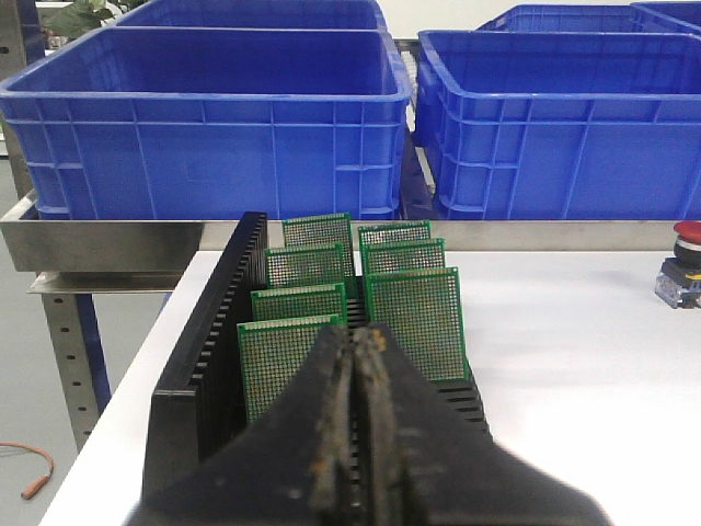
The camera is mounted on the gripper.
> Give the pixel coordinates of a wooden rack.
not in the image
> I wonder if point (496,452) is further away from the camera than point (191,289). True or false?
false
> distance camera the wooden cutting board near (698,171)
no wooden cutting board visible
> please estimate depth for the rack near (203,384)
26.9 centimeters
